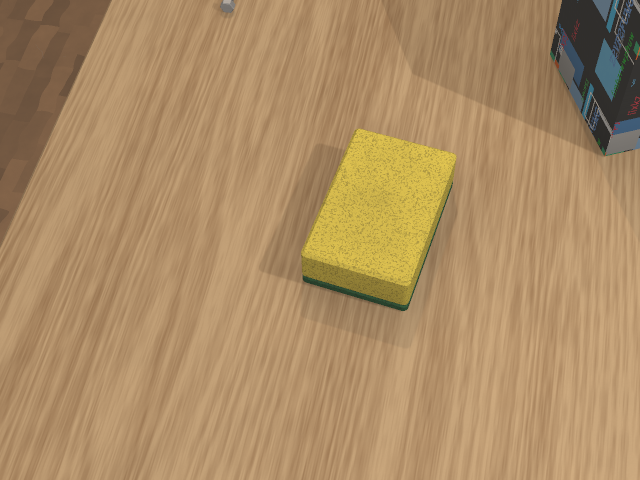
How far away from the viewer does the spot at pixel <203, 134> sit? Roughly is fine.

71 centimetres

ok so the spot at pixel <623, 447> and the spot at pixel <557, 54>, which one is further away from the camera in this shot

The spot at pixel <557, 54>

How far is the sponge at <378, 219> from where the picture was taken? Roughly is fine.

63 centimetres

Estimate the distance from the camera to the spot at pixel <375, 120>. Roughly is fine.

72 centimetres

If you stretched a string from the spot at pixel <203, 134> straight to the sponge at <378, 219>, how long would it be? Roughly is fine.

15 centimetres

